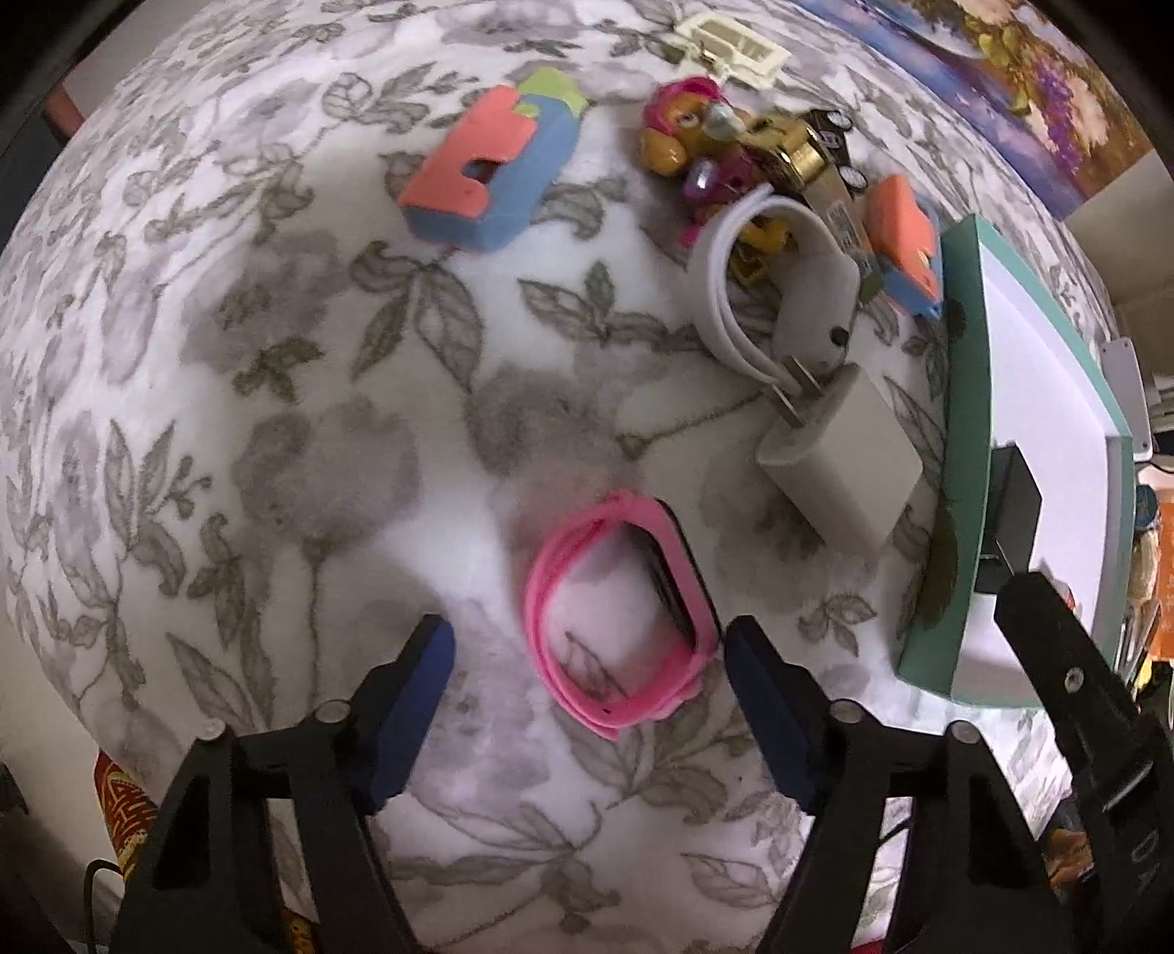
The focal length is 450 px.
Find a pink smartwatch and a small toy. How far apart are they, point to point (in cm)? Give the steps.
Pink smartwatch: pixel (682, 594), depth ~ 11.1 cm
Small toy: pixel (475, 194), depth ~ 10.6 cm
Offset across the image ~ 12.7 cm
Depth offset = 11.1 - 10.6 = 0.5 cm
Total distance = sqrt(offset across the image**2 + depth offset**2) = sqrt(12.7**2 + 0.5**2) = 12.7 cm
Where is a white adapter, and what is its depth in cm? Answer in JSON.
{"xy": [845, 461], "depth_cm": 10.6}
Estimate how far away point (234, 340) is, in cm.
11.4
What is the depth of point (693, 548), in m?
0.130
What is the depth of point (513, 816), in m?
0.119
